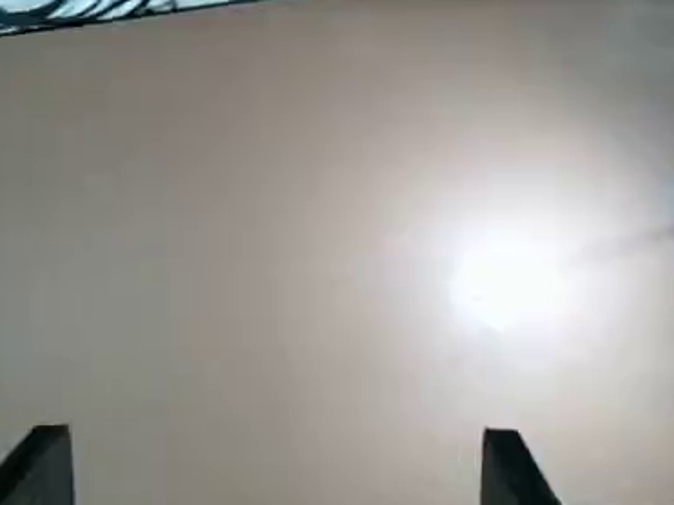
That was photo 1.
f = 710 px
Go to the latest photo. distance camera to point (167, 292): 60.2 centimeters
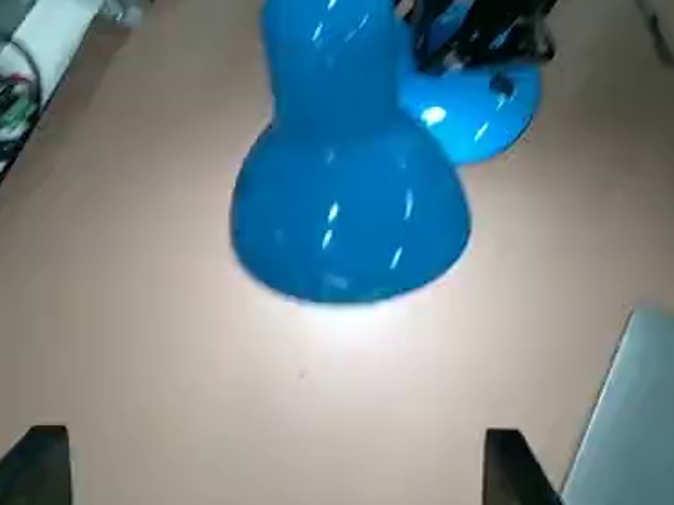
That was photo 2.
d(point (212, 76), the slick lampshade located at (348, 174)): 34.3 centimeters
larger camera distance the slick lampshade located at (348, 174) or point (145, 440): point (145, 440)
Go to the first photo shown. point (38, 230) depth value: 59.6 centimeters
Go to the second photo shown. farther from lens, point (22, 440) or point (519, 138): point (519, 138)
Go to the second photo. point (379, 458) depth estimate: 54.3 centimeters
